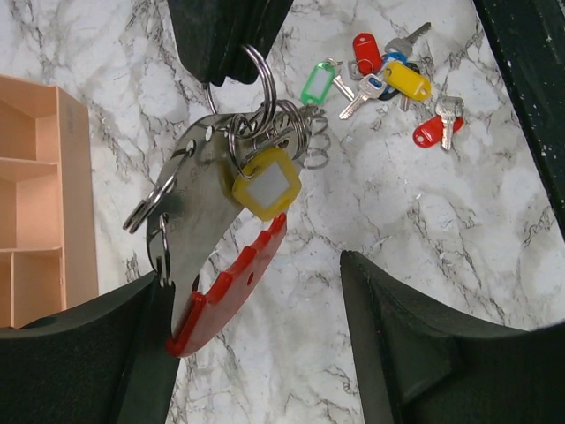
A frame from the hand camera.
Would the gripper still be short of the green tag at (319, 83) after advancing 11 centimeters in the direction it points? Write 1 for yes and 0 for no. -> 1
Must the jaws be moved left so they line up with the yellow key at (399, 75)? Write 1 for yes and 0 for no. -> 0
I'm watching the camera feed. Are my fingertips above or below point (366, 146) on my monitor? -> In the picture, the fingertips are below point (366, 146).
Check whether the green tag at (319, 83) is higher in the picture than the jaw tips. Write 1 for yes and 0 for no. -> 1.
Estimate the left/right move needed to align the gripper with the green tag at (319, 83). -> About 4.2 centimeters to the right.
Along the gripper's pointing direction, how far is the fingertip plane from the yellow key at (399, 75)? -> Something like 22.5 centimeters.
